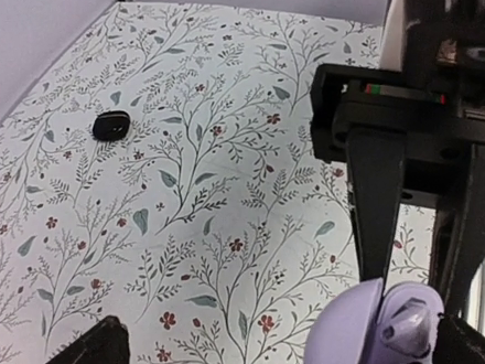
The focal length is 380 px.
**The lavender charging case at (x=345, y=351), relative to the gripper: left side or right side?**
right

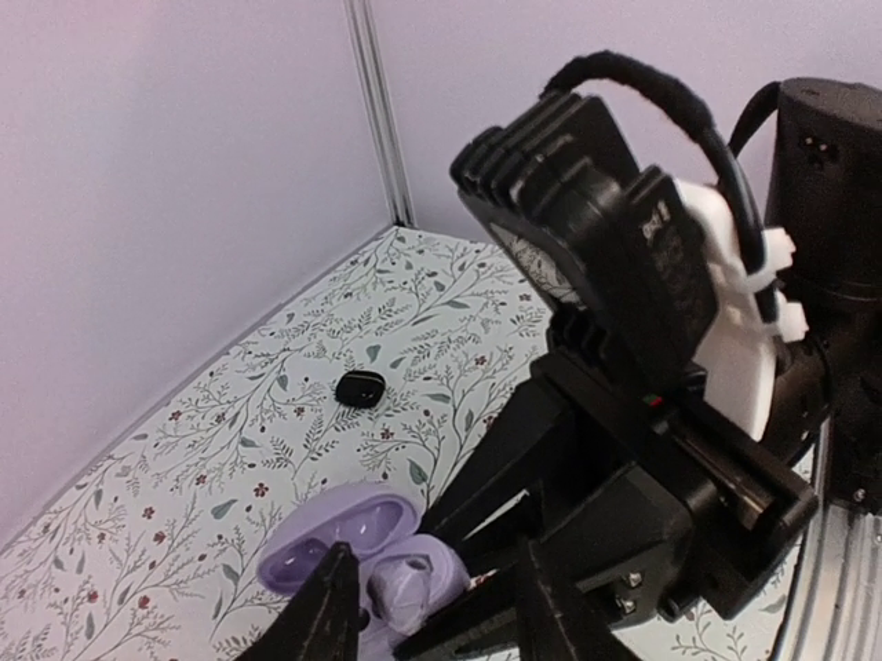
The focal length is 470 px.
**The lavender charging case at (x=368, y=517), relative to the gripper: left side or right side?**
left

